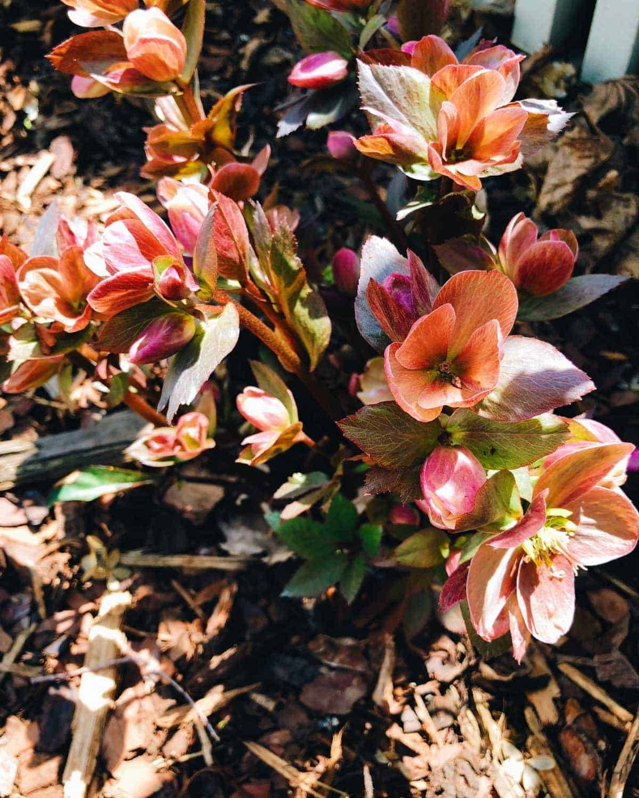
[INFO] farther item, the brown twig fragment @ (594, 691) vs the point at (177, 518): The point at (177, 518)
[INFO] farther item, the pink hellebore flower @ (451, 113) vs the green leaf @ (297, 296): The green leaf
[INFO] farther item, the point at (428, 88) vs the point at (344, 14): The point at (344, 14)
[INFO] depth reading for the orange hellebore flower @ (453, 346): 355 mm
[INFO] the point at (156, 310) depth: 381 mm
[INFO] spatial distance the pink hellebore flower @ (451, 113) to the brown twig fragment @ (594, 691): 341 mm
